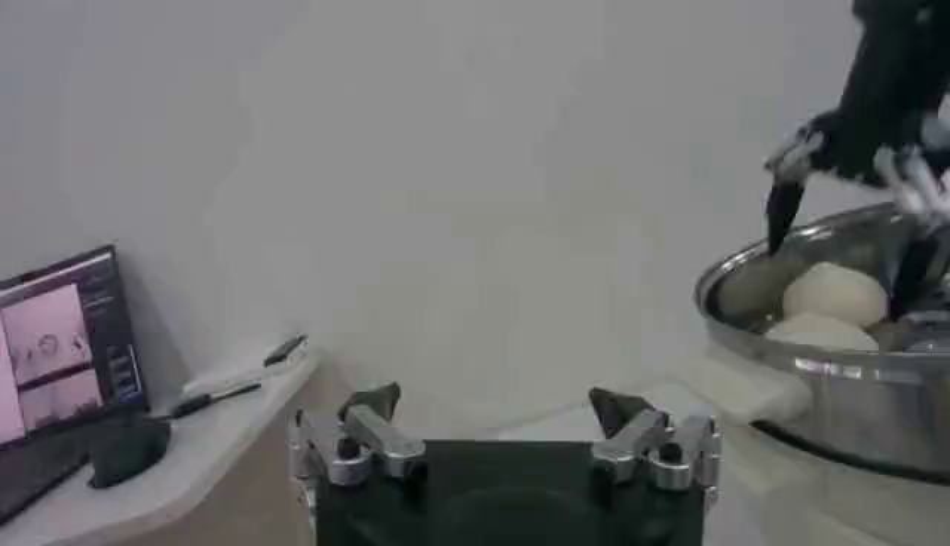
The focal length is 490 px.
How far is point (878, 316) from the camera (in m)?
0.393
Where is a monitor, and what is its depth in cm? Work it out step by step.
Position in the image: (70, 374)
Edges: (40, 270), (74, 423)
Apparent span = sqrt((74 - 40)**2 + (423 - 270)**2) = 157 px
Actual span ~ 24.3 cm
Distance from the camera = focal length * actual span / apparent span = 490 * 24.3 / 157 = 75.8 cm
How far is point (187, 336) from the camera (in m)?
0.774
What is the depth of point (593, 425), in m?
0.670
